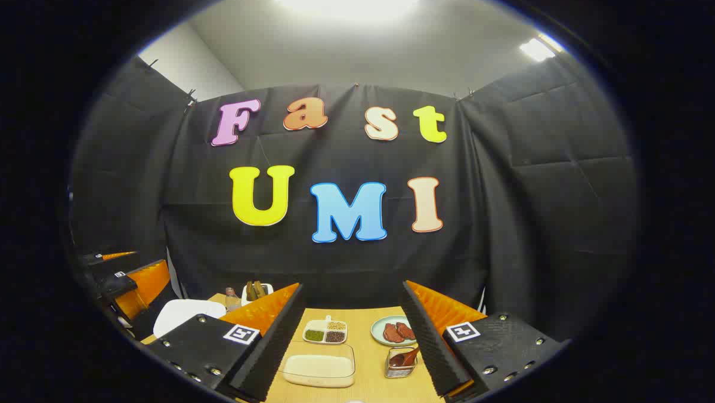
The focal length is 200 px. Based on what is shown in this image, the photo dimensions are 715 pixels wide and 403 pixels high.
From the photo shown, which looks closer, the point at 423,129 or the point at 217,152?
the point at 217,152

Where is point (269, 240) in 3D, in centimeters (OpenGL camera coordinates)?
(-40.2, -20.4, -80.7)

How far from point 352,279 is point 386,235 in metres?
0.29

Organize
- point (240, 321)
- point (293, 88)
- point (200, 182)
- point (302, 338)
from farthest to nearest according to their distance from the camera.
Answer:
point (293, 88)
point (200, 182)
point (302, 338)
point (240, 321)

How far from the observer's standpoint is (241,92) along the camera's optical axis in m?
0.86

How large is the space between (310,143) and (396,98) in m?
0.65

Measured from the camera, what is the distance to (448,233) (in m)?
0.91

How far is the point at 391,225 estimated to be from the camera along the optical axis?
2.937ft

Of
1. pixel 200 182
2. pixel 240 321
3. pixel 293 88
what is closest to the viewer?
pixel 240 321

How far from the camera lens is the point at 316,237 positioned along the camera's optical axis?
2.743 feet

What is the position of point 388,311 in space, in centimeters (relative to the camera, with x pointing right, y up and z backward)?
(13.7, -52.9, -69.3)

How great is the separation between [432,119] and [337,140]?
62.0 cm

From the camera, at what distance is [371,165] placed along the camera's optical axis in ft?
3.02

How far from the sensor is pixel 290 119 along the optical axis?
2.882 feet

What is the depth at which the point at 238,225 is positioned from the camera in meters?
0.80

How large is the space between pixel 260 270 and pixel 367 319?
0.55 meters

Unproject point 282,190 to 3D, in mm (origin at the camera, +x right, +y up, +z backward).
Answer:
(-336, 56, -826)

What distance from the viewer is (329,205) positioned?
2.822 feet

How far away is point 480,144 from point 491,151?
0.369 feet

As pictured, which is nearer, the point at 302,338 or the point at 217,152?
the point at 302,338

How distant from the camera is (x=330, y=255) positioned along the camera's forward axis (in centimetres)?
83.8

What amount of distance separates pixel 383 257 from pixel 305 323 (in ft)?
1.60
